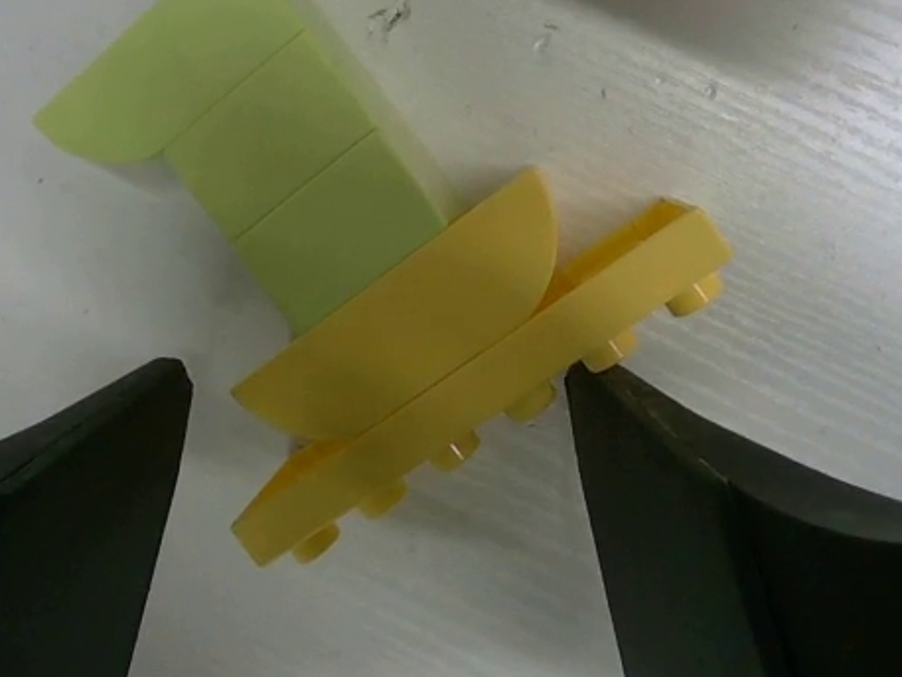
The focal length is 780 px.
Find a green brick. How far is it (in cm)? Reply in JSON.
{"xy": [293, 117], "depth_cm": 12.2}
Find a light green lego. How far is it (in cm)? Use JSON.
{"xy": [224, 18], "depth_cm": 12.0}
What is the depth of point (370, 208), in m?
0.121
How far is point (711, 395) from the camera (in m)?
0.149
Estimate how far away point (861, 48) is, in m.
0.135
